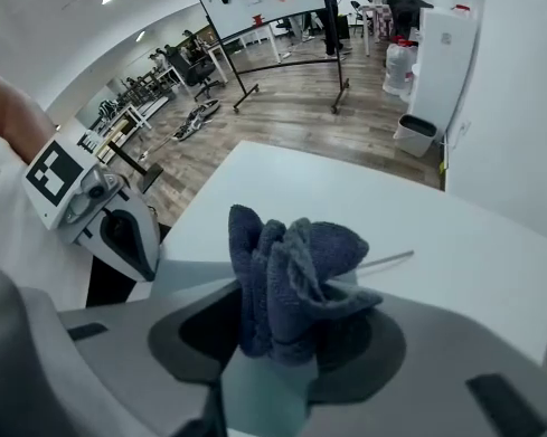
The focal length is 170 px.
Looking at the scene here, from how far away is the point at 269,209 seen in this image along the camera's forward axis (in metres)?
0.179

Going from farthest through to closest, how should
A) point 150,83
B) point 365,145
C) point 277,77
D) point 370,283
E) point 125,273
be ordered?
point 150,83
point 277,77
point 365,145
point 125,273
point 370,283

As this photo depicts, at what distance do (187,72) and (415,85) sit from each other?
300.7 cm

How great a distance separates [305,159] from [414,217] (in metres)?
0.131

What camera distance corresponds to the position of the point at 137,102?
294.0 centimetres

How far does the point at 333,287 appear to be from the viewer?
0.292 feet

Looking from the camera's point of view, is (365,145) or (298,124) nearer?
(365,145)

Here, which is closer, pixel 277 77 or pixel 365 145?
pixel 365 145

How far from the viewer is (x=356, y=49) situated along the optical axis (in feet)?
5.422

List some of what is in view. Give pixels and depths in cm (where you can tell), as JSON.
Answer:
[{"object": "notebook", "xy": [251, 388]}, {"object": "cloth", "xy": [293, 288], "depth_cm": 8.0}]

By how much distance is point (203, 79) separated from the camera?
83.33 inches

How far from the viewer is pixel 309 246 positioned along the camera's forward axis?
0.296 ft

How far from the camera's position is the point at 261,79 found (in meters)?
1.956

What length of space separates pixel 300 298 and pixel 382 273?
84 mm

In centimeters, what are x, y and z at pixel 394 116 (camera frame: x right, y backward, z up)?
(96.2, -101.2, 77.8)

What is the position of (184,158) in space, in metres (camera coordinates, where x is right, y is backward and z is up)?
(-1.005, -1.681, 0.652)

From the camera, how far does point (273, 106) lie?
1543mm

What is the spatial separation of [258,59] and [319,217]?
11.859ft
